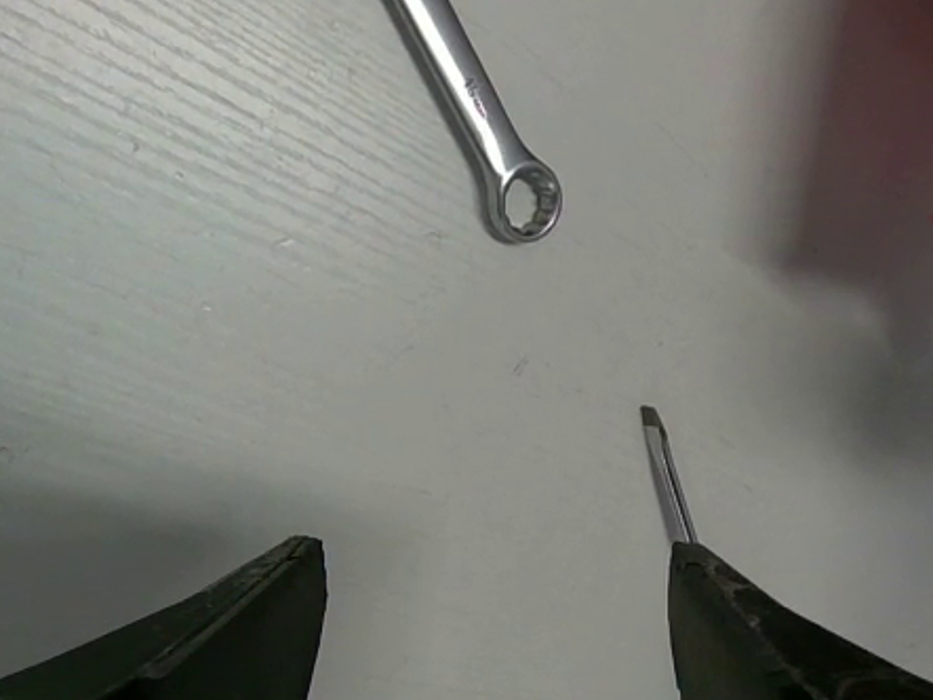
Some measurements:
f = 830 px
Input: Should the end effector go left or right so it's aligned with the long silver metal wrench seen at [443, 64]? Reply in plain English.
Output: Relative to the gripper, the long silver metal wrench seen at [443, 64] is on the left.
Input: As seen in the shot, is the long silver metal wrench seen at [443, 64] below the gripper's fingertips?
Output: No.
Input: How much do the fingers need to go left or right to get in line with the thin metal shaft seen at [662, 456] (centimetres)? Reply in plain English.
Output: With respect to the gripper tips, the lateral displacement of the thin metal shaft seen at [662, 456] is 5.5 centimetres right.
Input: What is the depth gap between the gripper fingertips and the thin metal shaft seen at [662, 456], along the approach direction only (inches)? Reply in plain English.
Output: The remaining forward travel before the fingers are even with the thin metal shaft seen at [662, 456] is 4.4 inches.
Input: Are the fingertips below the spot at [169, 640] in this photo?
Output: No.
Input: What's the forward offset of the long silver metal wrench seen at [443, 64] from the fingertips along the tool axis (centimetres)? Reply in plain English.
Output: Moving straight along its axis, the tool tip reaches the level of the long silver metal wrench seen at [443, 64] after 14.0 centimetres.
